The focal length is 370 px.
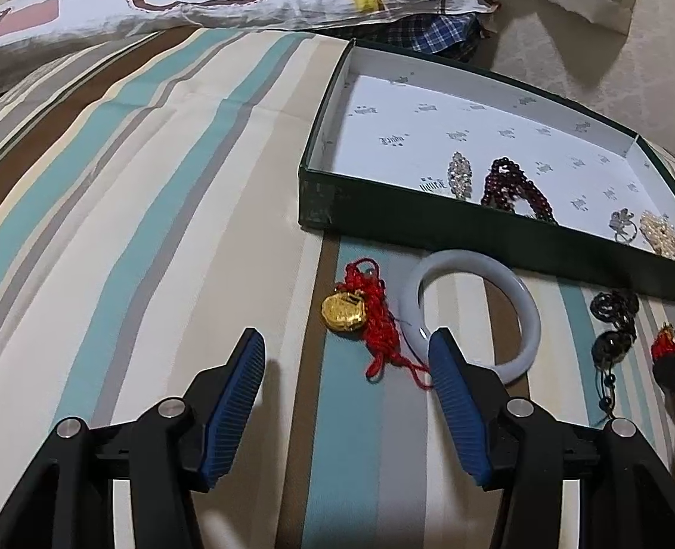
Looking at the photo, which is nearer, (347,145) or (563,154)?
(347,145)

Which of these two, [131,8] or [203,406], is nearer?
[203,406]

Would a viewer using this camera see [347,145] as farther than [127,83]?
No

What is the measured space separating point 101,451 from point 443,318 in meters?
0.140

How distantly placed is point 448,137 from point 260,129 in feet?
0.452

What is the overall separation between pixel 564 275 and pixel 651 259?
6.0cm

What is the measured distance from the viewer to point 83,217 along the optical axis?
0.163 metres

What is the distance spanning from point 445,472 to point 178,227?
160 millimetres

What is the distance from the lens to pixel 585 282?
18.3cm

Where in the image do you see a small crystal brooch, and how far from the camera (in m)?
(460,174), 0.214 m

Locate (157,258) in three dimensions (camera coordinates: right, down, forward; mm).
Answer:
(-83, -6, 156)

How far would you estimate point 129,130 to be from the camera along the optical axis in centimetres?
21.2

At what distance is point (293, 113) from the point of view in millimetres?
244

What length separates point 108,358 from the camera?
124 mm

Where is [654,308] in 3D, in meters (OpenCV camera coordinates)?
(0.213, 0.028, 0.179)

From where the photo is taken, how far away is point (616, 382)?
0.144 metres

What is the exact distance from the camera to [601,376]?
138mm

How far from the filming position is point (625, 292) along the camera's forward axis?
0.557ft
